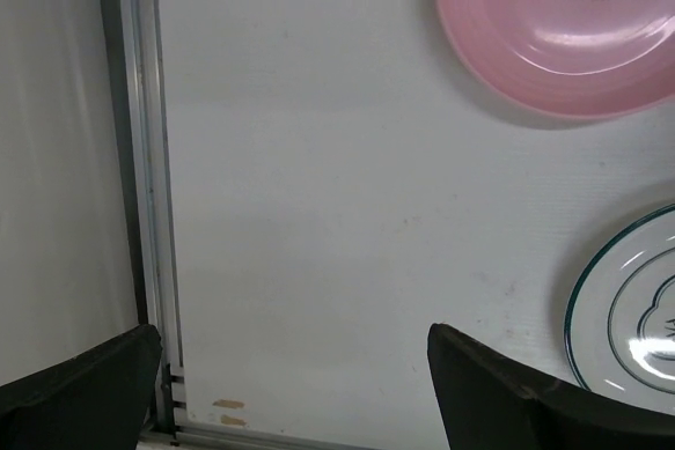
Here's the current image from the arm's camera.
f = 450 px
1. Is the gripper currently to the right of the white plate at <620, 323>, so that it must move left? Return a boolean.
false
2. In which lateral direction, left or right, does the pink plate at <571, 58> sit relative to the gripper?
right
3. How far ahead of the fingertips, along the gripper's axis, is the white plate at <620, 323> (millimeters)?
~104 mm
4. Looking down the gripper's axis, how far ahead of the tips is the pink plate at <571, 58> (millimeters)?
~215 mm
